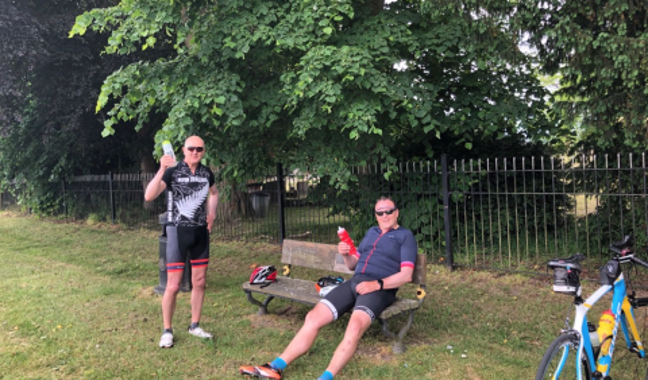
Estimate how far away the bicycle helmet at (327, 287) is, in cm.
450.0
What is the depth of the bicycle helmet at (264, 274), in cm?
511.7
